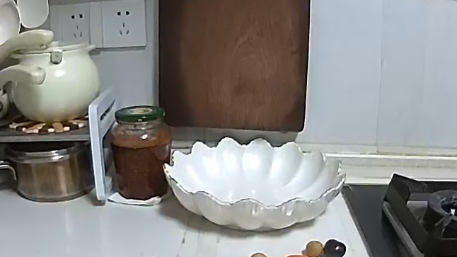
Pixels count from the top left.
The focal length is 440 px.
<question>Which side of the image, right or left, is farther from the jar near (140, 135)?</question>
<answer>Right.</answer>
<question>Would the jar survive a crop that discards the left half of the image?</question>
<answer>No.</answer>
